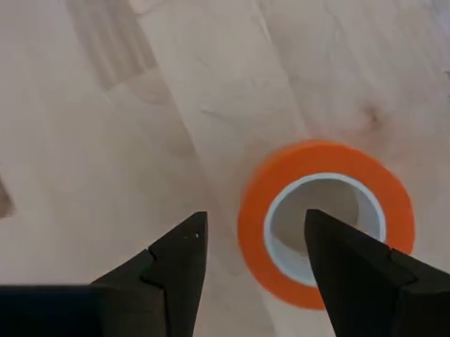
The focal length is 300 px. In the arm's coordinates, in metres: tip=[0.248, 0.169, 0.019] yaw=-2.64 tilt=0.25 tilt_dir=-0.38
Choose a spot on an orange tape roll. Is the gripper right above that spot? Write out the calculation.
Orange tape roll: at (258, 220)
Where the gripper would land: (254, 221)
Gap right in the picture: about 0.001 m
Gap up in the picture: about 0.002 m
Picture right, in the arm's axes = (cos(yaw), sin(yaw)) = (cos(-2.64), sin(-2.64)) = (-0.877, -0.481)
Picture up, in the arm's axes = (-sin(yaw), cos(yaw)) = (0.481, -0.877)
Move = gap right * picture right + gap up * picture up = 0.001 * (-0.877, -0.481) + 0.002 * (0.481, -0.877) = (0.000, -0.002) m
Goal = tip + move = (0.248, 0.169) + (0.000, -0.002) = (0.248, 0.167) m
Distance to move = sqrt(0.000^2 + (-0.002)^2) = 0.002 m
Lined up (within 0.02 m)? 0.002 < 0.02, so yes
